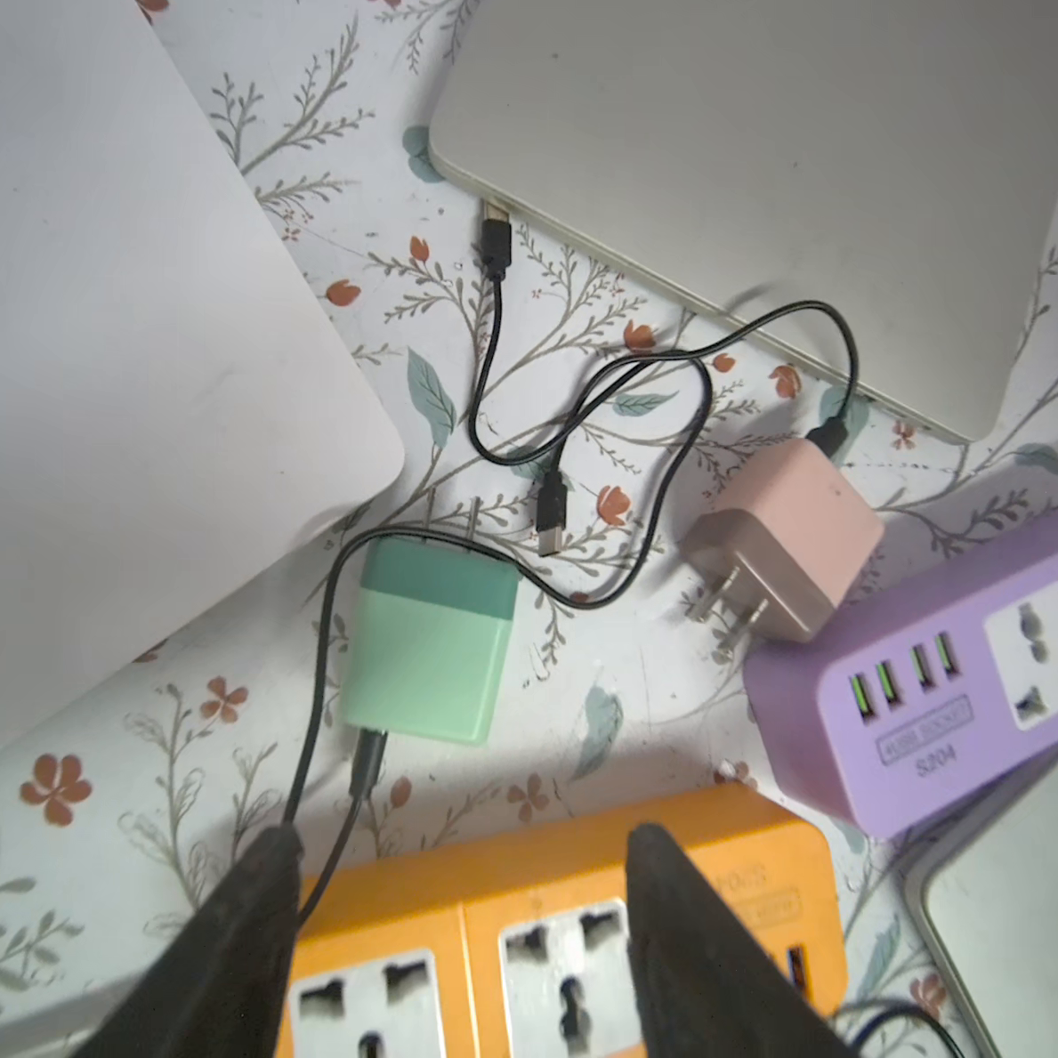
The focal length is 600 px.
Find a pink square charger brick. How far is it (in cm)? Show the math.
Pixel: (782, 545)
Opposite edges: (726, 602), (847, 481)
Size in pixels = √((847 - 726)² + (602 - 481)²) = 171 px
Real size ≈ 4.8 cm
Depth = focal length × real size / size in pixels = 600 × 4.8 / 171 = 16.8 cm
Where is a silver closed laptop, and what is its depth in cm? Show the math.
Pixel: (775, 130)
Opposite edges: (452, 63), (1050, 221)
Size in pixels = √((1050 - 452)² + (221 - 63)²) = 619 px
Real size ≈ 20.3 cm
Depth = focal length × real size / size in pixels = 600 × 20.3 / 619 = 19.7 cm
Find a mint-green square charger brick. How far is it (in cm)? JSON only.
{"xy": [427, 665], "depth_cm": 15.4}
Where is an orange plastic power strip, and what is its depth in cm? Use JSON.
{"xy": [543, 855], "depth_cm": 15.8}
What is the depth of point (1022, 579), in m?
0.18
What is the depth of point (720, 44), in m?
0.18
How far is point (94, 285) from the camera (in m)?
0.15
